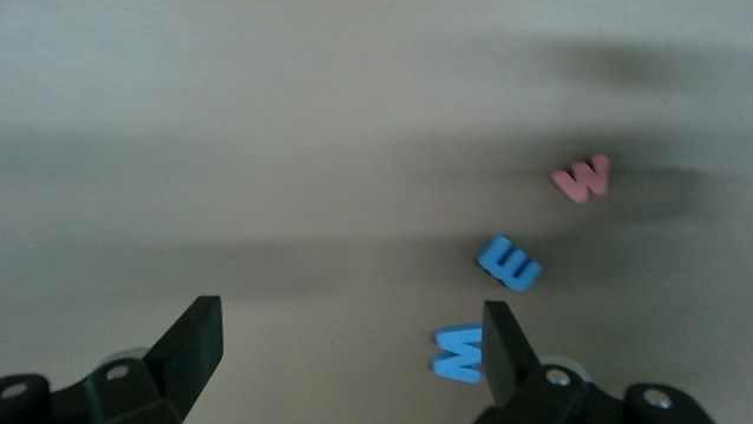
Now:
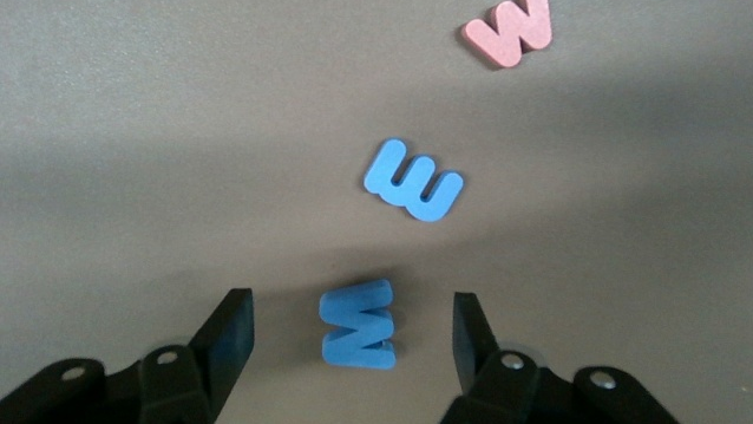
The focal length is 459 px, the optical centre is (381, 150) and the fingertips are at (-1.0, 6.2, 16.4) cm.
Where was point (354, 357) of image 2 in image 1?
[453, 372]
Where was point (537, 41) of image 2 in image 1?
[598, 190]
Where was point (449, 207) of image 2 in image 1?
[530, 283]
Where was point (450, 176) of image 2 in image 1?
[534, 264]
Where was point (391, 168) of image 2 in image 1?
[497, 254]
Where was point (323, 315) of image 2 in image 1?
[438, 342]
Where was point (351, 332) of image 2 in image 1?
[455, 355]
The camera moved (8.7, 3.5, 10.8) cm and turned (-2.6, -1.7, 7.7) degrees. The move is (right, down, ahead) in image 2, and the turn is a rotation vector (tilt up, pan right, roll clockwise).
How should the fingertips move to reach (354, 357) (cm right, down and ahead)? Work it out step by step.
Same point in image 1: (453, 372)
Lens distortion: small
Without the rotation = (453, 372) rotated by (2.6, 1.7, -7.7) degrees = (493, 336)
Disparity in x = 493 − 354 = 139 px
Pixels from centre = 493 − 381 = 112 px
Depth = (focal length × move right − pixels from centre × move ahead) / disparity = (459 × 8.7 − 112 × 10.8) / 139 = (3993.3 − 1209.6) / 139 = 2783.7 / 139 = 20.0 cm
Right of the camera = (x − centre x) × depth / focal length = (354 − 381) × 20.0 / 459 = -1.2 cm
Down from the camera = (y − centre y) × depth / focal length = (357 − 150) × 20.0 / 459 = 9.0 cm
Offset = (right, down, depth) − fingertips = (-1.2, 9.0, 20.0) − (-1.0, 6.2, 16.4) = (-0.2, 2.8, 3.6) cm
If I closed now, would that point be between the fingertips? no
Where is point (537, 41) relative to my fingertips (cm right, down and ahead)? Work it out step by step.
Same point in image 1: (598, 190)
Lens distortion: small
Without the rotation = (598, 190) rotated by (2.6, 1.7, -7.7) degrees = (617, 139)
Disparity in y = 139 − 41 = 98 px
Pixels from centre = 139 − 150 = -11 px
Depth = (focal length × move down − pixels from centre × move ahead) / disparity = (459 × 3.5 − (-11) × 10.8) / 98 = (1606.5 − (-118.8)) / 98 = 1725.3 / 98 = 17.6 cm
Right of the camera = (x − centre x) × depth / focal length = (537 − 381) × 17.6 / 459 = 6.0 cm
Down from the camera = (y − centre y) × depth / focal length = (41 − 150) × 17.6 / 459 = -4.2 cm
Offset = (right, down, depth) − fingertips = (6.0, -4.2, 17.6) − (-1.0, 6.2, 16.4) = (7.0, -10.4, 1.2) cm
If I closed now, would that point be between the fingertips? no
